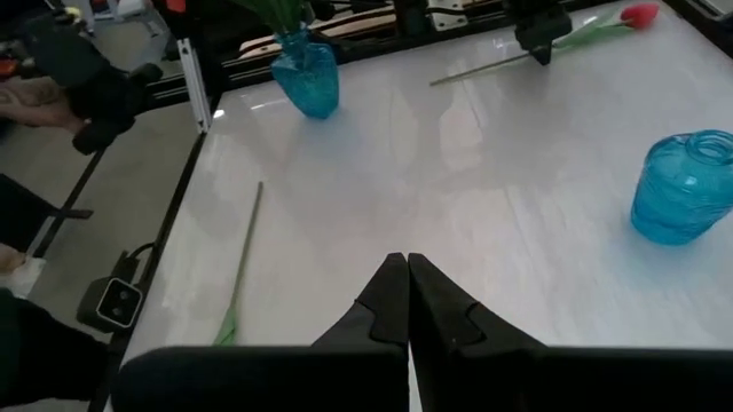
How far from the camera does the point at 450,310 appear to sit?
70 mm

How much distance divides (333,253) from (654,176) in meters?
0.301

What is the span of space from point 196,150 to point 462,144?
1.369 ft

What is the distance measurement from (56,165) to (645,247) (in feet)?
9.627

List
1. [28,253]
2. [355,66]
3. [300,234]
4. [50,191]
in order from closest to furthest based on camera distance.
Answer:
1. [300,234]
2. [355,66]
3. [28,253]
4. [50,191]

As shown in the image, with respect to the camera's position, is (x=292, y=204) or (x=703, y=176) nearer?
(x=703, y=176)

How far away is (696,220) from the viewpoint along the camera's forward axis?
0.290 metres

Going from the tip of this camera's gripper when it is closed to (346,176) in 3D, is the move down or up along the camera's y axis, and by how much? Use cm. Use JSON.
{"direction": "up", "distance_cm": 6.0}

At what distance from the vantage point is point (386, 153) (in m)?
0.485

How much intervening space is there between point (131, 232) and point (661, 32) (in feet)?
6.519

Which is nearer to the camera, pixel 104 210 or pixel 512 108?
pixel 512 108

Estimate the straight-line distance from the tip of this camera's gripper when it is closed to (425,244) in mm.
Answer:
282

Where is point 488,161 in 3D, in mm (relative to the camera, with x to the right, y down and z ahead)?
(138, -55, 435)

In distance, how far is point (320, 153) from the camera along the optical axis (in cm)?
51.6

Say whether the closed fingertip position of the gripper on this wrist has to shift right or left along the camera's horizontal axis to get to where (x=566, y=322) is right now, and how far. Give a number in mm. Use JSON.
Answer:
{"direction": "right", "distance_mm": 153}

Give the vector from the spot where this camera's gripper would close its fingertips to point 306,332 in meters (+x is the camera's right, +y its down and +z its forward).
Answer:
(-0.073, 0.101, 0.247)

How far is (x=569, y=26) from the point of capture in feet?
1.397

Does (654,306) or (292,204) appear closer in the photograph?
(654,306)

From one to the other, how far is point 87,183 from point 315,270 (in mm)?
2292

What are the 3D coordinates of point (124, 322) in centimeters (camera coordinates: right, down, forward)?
(-26.4, 12.1, 39.1)

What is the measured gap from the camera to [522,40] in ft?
1.461

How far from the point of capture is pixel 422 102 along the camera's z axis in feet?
1.751

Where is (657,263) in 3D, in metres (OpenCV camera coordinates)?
(0.250, 0.048, 0.319)

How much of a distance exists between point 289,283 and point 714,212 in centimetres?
37.6

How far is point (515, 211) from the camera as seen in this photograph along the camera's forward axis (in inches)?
15.19

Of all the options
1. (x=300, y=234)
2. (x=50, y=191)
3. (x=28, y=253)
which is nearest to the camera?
(x=300, y=234)

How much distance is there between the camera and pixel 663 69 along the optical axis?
46.3 centimetres
